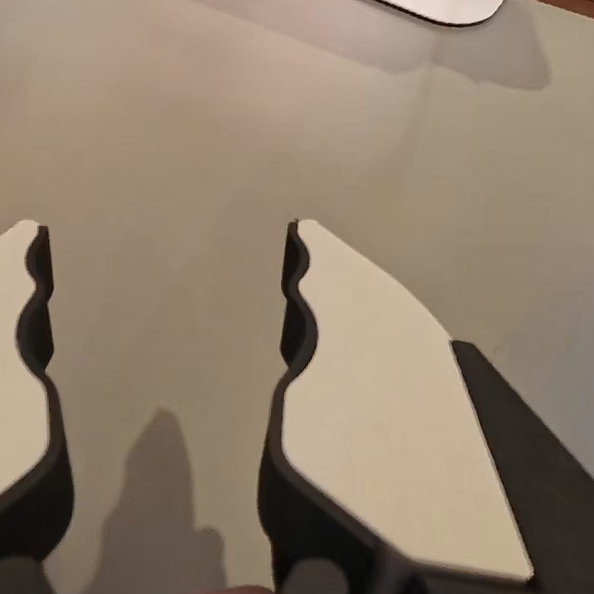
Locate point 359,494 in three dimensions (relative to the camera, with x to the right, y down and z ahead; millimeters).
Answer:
(6, 23, 72)

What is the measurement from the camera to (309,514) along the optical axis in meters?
0.07

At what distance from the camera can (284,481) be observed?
0.07 metres

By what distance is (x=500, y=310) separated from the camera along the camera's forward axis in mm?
259

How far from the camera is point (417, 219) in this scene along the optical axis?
0.28 meters

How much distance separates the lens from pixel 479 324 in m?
0.25

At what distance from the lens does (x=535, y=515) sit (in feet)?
0.24

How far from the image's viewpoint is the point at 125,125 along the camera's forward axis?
271 millimetres

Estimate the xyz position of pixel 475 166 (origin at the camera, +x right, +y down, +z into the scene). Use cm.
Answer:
(8.0, -6.5, 29.8)

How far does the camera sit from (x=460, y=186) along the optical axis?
0.29 metres

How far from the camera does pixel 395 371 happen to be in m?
0.09
